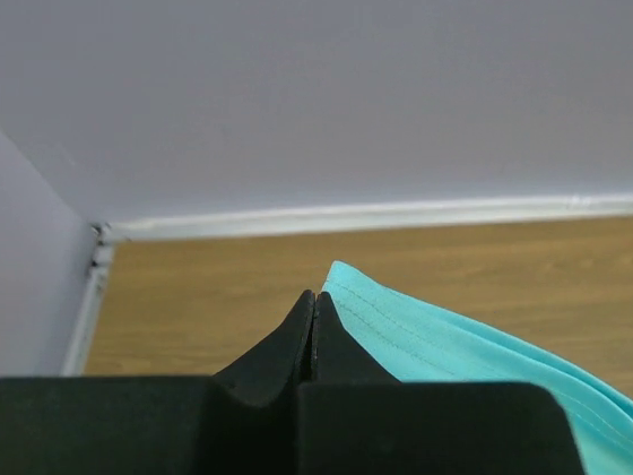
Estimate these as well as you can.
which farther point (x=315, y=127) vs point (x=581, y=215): point (x=581, y=215)
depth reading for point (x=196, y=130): 0.45 m
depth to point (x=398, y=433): 0.03 m
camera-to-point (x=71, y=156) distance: 0.48 m
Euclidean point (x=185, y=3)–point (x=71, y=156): 0.23 m
